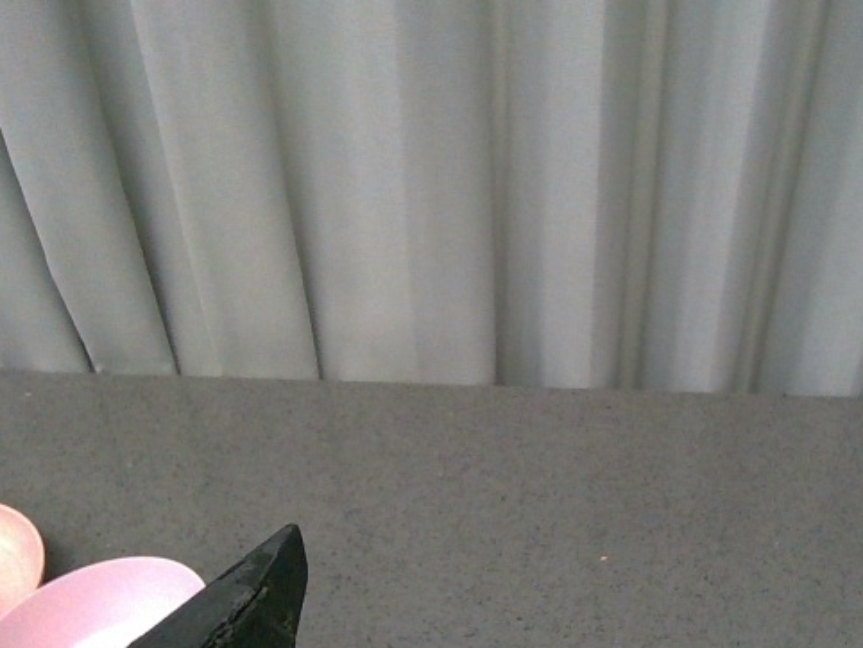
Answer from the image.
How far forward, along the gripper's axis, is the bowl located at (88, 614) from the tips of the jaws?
It's 217 millimeters.

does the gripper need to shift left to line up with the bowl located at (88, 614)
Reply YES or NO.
YES

